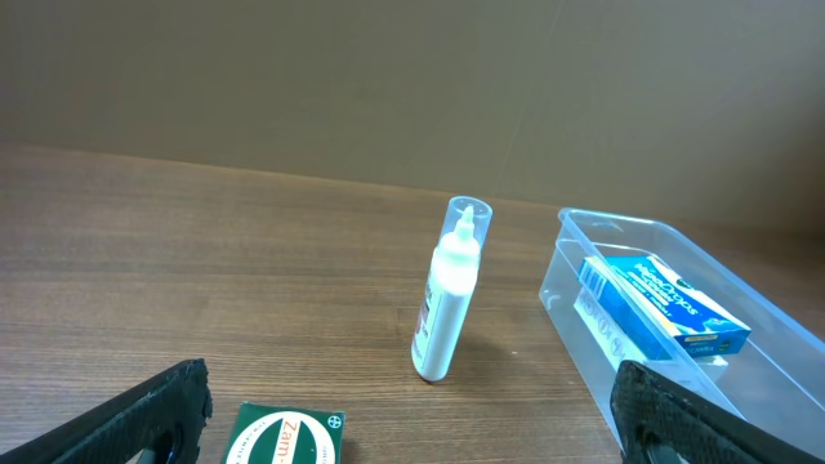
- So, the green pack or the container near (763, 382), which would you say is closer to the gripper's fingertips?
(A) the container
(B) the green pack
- B
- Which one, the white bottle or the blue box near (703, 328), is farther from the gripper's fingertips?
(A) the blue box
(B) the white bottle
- A
